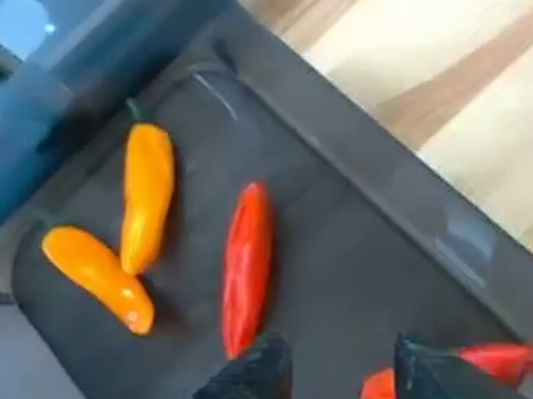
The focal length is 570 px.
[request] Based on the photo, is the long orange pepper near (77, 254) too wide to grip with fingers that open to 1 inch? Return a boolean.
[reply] false
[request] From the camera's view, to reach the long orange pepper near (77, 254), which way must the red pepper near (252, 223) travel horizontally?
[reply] left
